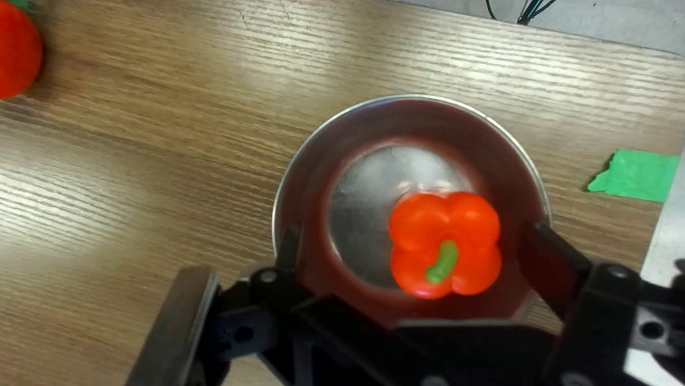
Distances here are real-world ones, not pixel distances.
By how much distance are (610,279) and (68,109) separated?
0.281 meters

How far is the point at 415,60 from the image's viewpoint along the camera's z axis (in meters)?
0.210

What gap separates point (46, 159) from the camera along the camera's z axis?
238 millimetres

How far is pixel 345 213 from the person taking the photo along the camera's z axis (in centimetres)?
21.9

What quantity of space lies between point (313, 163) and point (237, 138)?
2.02 inches

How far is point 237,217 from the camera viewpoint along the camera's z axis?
0.227 m

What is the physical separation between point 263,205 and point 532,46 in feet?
0.548

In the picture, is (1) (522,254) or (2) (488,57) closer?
(1) (522,254)

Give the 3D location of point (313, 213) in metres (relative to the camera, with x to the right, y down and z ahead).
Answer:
(-0.016, 0.010, 0.215)

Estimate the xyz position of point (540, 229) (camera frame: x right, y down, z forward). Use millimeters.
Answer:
(74, 13, 148)

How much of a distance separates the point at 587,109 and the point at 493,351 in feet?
0.542

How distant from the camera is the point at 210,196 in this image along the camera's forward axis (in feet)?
0.748

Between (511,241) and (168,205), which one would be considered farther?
(168,205)

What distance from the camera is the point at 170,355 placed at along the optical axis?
0.276ft

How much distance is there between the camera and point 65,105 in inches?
9.25

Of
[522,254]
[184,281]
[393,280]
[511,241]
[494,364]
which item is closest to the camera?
[494,364]

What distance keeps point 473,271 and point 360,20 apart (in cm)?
14.2

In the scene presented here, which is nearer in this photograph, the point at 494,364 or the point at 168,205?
the point at 494,364

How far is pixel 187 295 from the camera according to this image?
0.103 m

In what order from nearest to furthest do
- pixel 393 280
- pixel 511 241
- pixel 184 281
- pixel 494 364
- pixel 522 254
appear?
pixel 494 364 < pixel 184 281 < pixel 522 254 < pixel 511 241 < pixel 393 280

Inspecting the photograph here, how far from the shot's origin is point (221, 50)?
22.2 cm

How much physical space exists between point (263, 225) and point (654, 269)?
0.206 m

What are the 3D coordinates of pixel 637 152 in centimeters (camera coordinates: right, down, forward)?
(14.8, -2.1, 19.8)
